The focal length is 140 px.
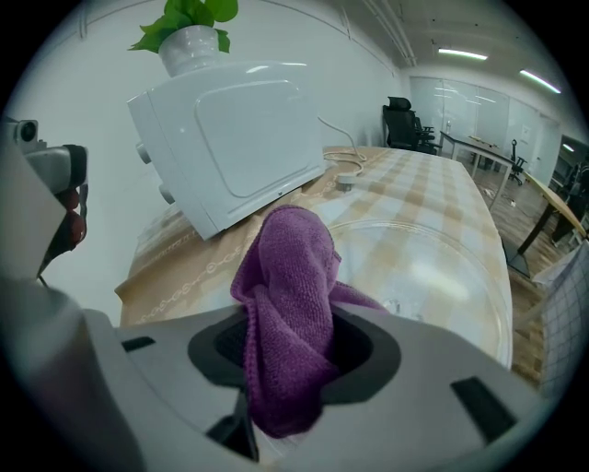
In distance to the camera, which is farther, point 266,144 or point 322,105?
point 322,105

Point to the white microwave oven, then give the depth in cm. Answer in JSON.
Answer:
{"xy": [230, 138], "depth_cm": 16.8}

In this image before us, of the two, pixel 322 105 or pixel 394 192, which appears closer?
pixel 394 192

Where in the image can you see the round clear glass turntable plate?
(443,277)

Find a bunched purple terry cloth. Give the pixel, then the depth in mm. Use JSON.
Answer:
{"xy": [287, 277], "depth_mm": 73}

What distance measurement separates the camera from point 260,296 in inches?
3.19

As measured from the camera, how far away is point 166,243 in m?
0.268

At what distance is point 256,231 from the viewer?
209mm

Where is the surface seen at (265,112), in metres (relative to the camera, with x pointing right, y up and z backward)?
(-0.044, 0.193, -0.177)

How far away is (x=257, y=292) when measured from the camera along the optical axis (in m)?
0.087

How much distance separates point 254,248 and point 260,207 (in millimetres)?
181

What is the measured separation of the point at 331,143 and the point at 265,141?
5.124ft

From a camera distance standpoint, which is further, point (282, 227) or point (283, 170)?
point (283, 170)

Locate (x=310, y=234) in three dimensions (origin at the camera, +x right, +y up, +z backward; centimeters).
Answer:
(1.1, 0.0, -9.2)

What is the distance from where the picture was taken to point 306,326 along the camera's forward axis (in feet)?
0.204

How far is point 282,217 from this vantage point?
0.316 feet

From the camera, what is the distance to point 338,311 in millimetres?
71

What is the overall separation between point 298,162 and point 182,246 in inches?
11.55

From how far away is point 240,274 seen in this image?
4.10 inches

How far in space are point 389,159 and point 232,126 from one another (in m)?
0.467
